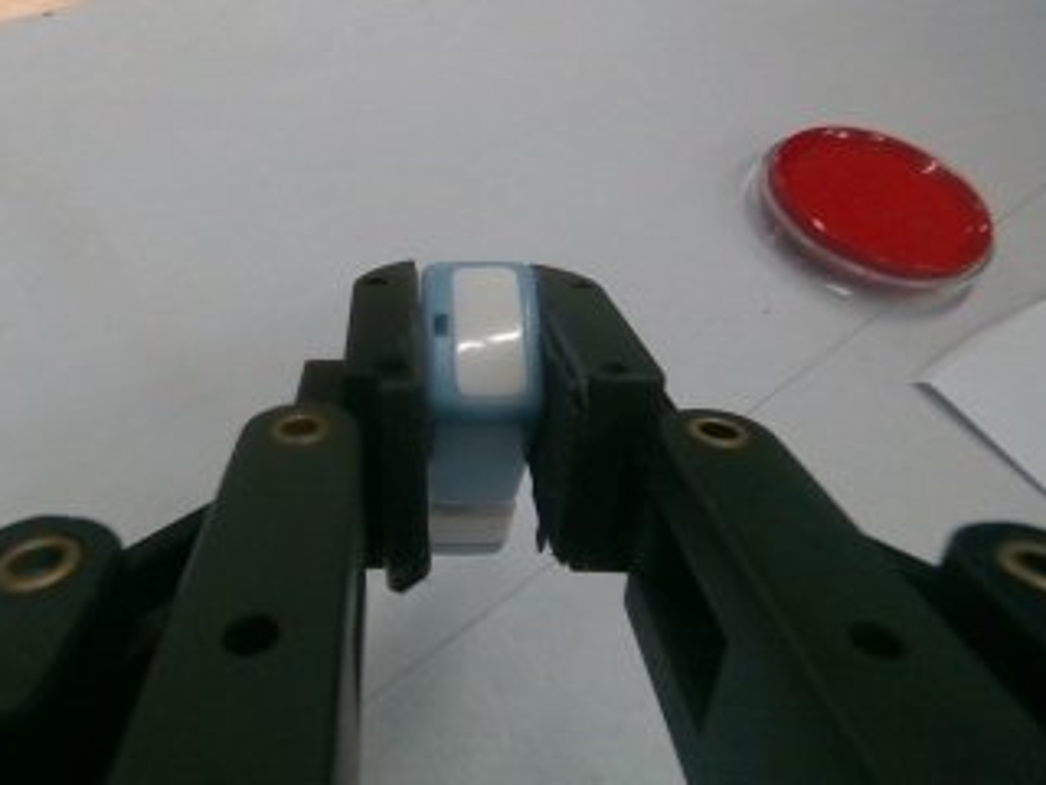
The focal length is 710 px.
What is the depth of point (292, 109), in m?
0.261
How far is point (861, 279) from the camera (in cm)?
23.2
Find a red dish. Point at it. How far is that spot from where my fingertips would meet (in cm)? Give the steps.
Where the fingertips would meet: pixel (453, 361), depth ≈ 10.8 cm
Red dish: pixel (884, 204), depth ≈ 24.4 cm
Ahead = object depth - fingertip depth = 24.4 - 10.8 = 13.6 cm
Right of the fingertips ≈ 15.5 cm
Down from the fingertips ≈ -6.1 cm
Distance = √(ahead² + right² + down²) = √(13.6² + 15.5² + (-6.1)²) = 21.5 cm
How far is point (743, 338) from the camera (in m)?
0.219
